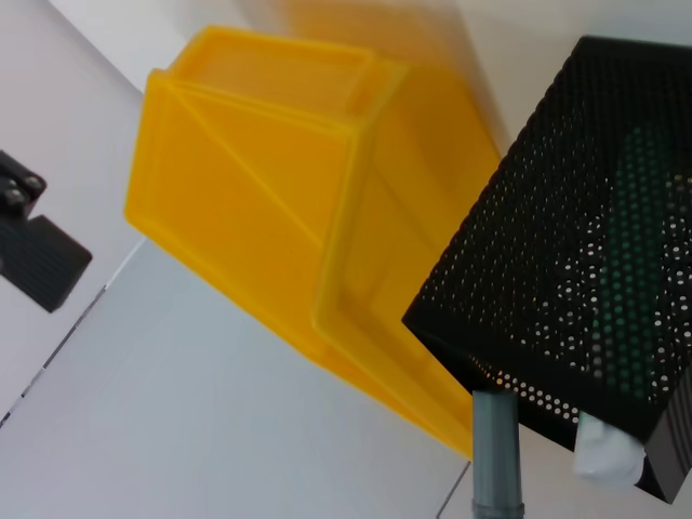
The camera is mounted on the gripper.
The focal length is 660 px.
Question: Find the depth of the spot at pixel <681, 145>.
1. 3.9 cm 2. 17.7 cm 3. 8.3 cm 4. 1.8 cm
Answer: 2

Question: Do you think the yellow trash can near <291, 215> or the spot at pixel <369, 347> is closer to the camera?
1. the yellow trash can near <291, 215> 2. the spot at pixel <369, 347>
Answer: 2

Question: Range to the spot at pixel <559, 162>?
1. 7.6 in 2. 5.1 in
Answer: 1

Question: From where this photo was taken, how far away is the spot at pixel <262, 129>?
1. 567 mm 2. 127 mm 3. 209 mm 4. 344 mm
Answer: 4

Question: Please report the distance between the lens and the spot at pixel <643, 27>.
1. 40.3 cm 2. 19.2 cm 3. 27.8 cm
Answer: 2

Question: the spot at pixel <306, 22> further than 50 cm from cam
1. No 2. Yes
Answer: 1

